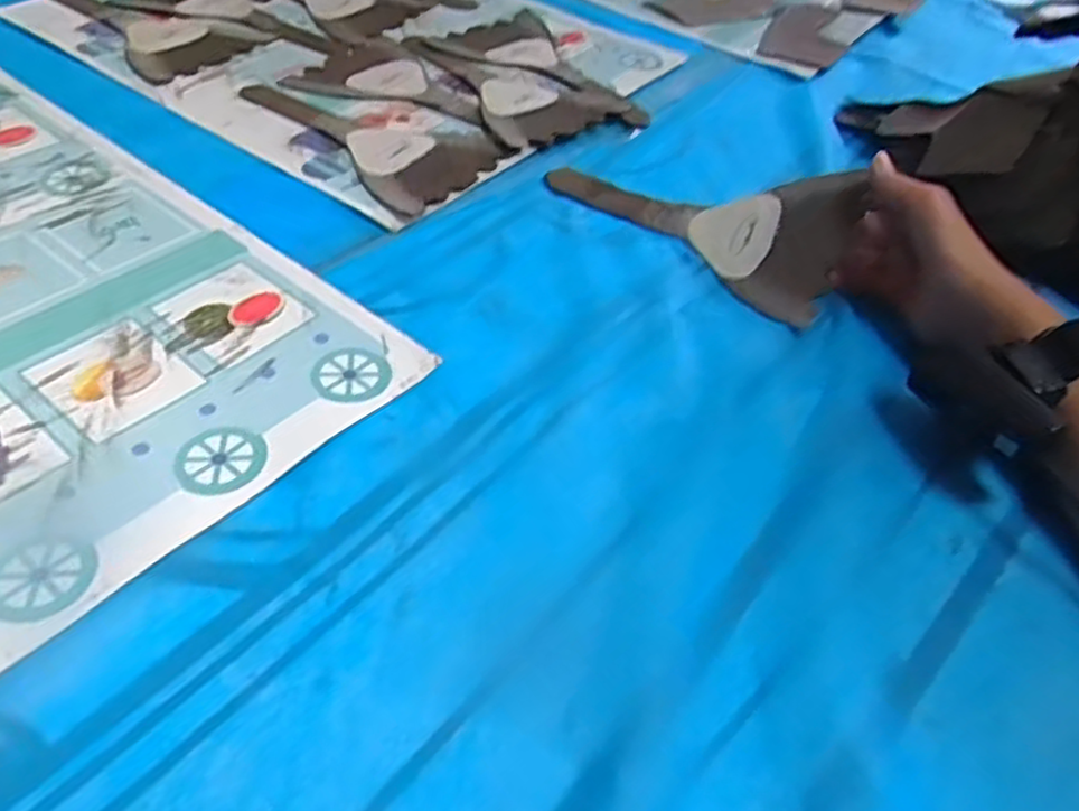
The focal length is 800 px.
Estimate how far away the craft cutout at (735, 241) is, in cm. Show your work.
Endpoints: (545, 185), (868, 187)
Actual size ≈ 20.8 cm
Size in the image = √((868 − 545)² + (187 − 185)²) = 323 px
Distance from the camera = focal length × actual size ÷ size in the image = 800 × 20.8 ÷ 323 = 51.5 cm
